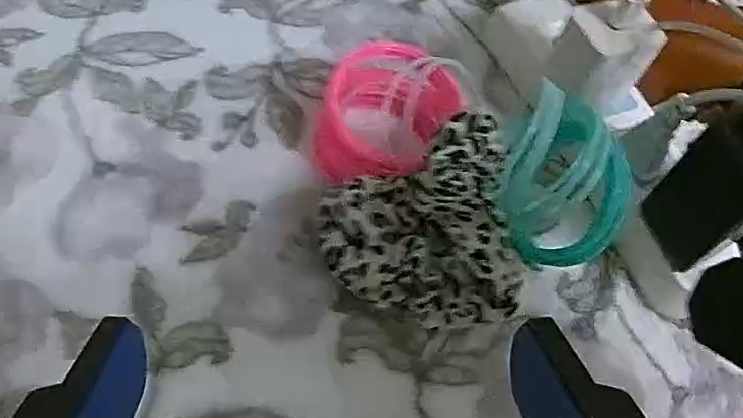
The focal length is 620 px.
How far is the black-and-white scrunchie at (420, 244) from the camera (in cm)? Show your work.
True size ~ 6.7 cm
Edges: (320, 243), (497, 214)
Size in the image = sqrt((497 - 320)**2 + (243 - 214)**2) = 179 px
Depth = focal length * true size / size in the image = 620 * 6.7 / 179 = 23.2 cm
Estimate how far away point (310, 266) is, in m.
0.25
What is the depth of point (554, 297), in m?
0.25
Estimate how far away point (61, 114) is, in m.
0.28
